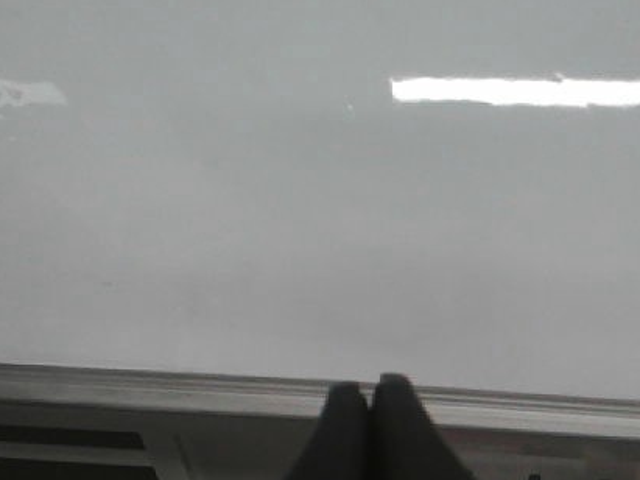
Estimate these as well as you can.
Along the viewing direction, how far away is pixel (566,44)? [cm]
About 30.8 cm from the camera.

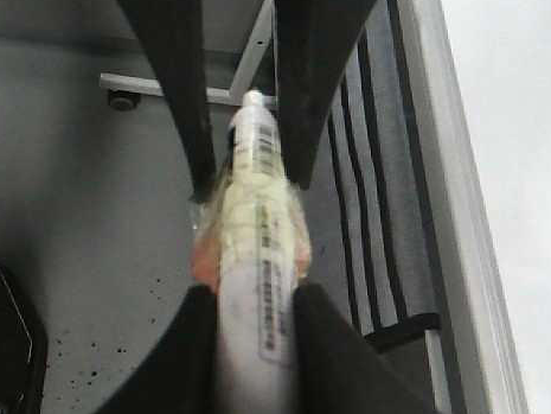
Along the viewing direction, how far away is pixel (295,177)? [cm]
About 15.4 cm from the camera.

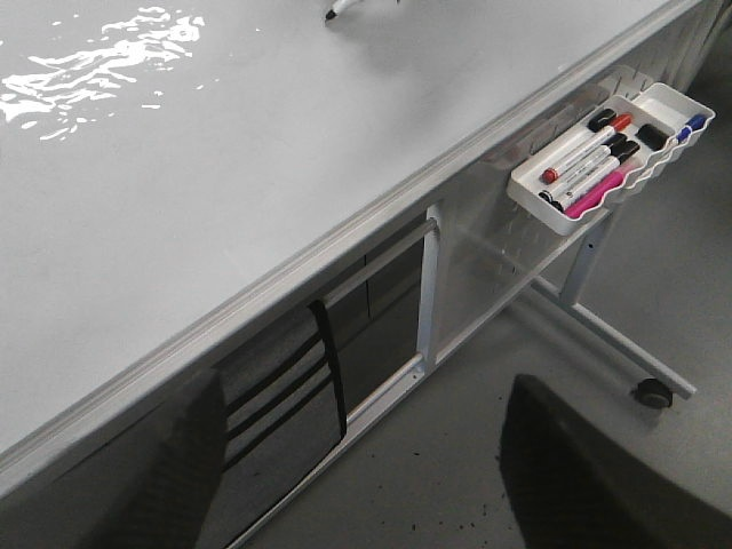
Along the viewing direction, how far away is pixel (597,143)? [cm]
About 62.0 cm from the camera.

